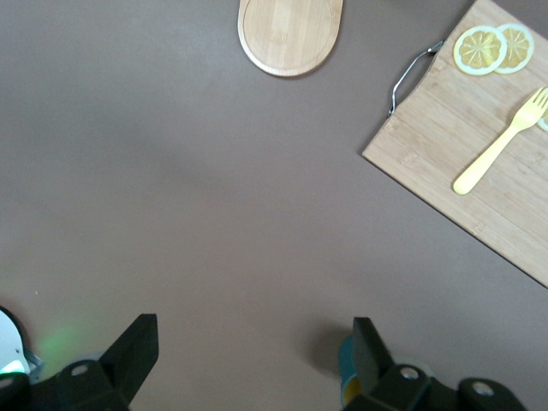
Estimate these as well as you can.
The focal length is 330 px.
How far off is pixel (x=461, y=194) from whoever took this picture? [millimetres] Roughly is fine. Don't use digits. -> Four hundred forty-four millimetres
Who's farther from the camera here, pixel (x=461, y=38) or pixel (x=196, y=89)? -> Pixel (x=196, y=89)
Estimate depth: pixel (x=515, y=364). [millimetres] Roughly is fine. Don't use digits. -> Four hundred eighty-five millimetres
